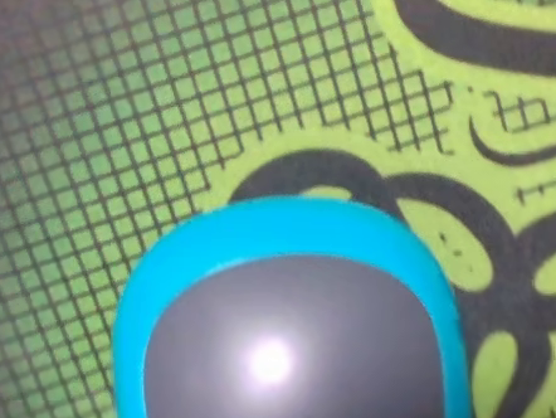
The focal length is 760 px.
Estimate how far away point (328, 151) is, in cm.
13.1
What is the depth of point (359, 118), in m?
0.130
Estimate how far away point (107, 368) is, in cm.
13.7
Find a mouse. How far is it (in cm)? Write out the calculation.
Location: (289, 365)
Edge pixels: (116, 410), (469, 394)
Size in the image = √((469 − 116)² + (410 − 394)²) = 353 px
Actual size ≈ 5.3 cm
Depth = focal length × actual size ÷ size in the image = 760 × 5.3 ÷ 353 = 11.4 cm
